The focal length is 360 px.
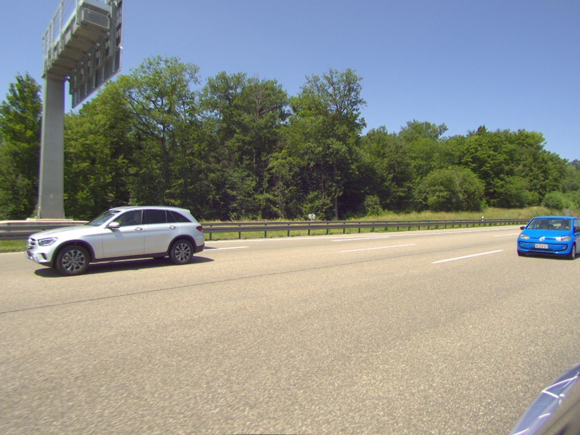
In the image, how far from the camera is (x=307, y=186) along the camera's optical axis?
2428 inches

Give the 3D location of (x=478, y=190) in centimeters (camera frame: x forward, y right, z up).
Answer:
(7578, 3802, 520)

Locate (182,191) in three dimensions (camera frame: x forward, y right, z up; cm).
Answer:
(5277, -1610, 375)

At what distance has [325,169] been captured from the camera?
5736cm

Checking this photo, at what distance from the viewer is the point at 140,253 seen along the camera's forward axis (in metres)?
9.40

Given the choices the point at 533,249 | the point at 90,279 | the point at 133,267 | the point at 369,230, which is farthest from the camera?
the point at 369,230

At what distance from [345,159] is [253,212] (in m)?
16.5

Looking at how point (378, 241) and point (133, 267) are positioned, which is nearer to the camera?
point (133, 267)

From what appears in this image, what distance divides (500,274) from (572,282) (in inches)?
54.7

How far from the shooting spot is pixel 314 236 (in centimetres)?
2251

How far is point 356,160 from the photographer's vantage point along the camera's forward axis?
63.1 m

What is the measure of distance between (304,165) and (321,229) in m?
37.0

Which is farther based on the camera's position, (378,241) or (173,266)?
(378,241)

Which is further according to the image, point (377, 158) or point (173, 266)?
point (377, 158)

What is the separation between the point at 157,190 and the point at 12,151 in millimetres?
17375

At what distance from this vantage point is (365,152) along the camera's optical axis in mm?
71978

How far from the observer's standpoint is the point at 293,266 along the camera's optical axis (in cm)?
990

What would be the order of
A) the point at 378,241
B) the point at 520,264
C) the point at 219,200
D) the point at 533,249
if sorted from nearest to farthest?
the point at 520,264 < the point at 533,249 < the point at 378,241 < the point at 219,200

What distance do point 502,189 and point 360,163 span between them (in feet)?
134

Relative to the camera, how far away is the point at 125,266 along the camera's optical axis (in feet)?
31.9

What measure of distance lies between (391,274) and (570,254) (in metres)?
8.71

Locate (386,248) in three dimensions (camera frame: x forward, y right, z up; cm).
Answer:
(1536, 401, -126)

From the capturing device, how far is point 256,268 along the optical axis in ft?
31.5
